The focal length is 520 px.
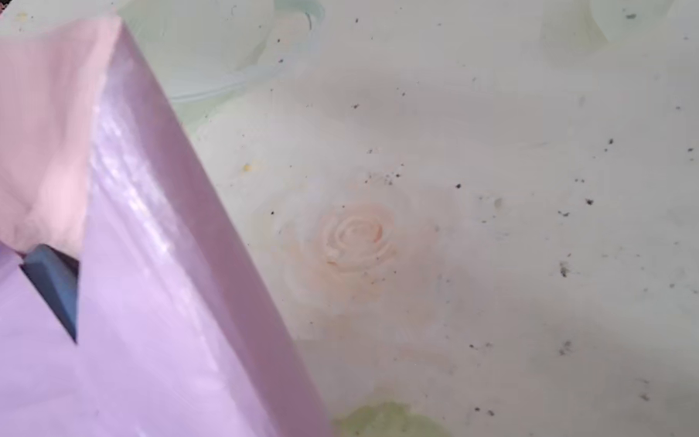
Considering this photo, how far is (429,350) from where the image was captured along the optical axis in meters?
0.226

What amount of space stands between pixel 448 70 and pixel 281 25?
12.8cm

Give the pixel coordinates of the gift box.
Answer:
[53, 284]

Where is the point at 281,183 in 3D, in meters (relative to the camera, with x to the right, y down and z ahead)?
(-0.041, -0.017, 0.296)

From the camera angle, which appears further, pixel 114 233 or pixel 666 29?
pixel 666 29

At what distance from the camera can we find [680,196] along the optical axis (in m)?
0.236

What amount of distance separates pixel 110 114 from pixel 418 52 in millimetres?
264

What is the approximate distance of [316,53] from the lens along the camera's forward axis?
344mm

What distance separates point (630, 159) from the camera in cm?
25.0

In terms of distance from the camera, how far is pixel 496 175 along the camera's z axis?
0.860 feet

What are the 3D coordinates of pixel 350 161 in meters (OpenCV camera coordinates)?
(-0.003, -0.027, 0.291)

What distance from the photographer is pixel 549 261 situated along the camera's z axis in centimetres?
23.5

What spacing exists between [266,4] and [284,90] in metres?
0.089

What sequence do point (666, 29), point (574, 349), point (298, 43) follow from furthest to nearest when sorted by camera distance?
point (298, 43) > point (666, 29) > point (574, 349)

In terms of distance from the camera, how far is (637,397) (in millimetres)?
201

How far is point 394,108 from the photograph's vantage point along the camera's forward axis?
0.301m

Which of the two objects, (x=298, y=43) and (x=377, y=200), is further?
(x=298, y=43)

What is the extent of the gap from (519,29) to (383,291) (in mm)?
150
